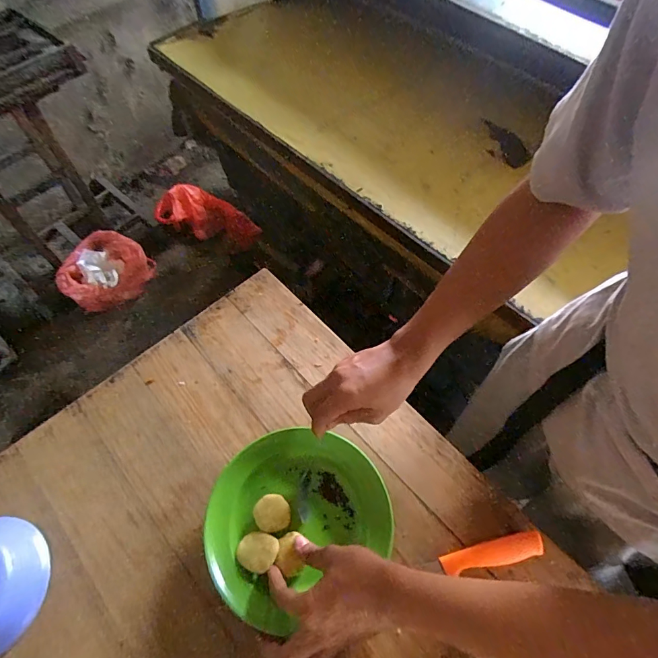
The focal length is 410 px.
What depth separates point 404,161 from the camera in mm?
880

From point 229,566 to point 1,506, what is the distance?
300 millimetres

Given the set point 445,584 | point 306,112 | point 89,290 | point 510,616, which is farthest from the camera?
point 89,290

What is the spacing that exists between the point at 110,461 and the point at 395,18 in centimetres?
128.7

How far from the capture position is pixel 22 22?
110.0cm

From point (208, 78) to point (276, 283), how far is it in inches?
31.18

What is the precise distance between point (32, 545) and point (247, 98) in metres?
1.20

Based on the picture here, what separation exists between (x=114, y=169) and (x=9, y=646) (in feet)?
5.81

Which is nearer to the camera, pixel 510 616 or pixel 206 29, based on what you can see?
pixel 510 616

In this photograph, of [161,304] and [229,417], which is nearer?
[229,417]

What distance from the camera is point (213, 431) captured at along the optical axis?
0.55m

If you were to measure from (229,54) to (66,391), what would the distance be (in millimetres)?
1201

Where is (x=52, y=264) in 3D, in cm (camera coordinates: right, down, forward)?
(-113.5, -26.3, 168.0)

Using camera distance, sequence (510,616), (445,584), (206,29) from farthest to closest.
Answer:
(206,29) > (445,584) > (510,616)

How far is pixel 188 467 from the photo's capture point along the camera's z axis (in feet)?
1.73

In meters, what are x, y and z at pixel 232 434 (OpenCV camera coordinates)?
(-0.130, 0.142, 0.553)

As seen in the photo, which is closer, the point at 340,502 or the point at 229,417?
the point at 340,502

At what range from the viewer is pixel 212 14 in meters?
1.84

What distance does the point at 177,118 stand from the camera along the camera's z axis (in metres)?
1.10

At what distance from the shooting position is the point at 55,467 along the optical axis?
526 millimetres

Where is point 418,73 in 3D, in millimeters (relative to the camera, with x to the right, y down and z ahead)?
(216, -618, 992)

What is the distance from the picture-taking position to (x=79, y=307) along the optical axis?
4.684 feet

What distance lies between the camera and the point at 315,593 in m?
0.40
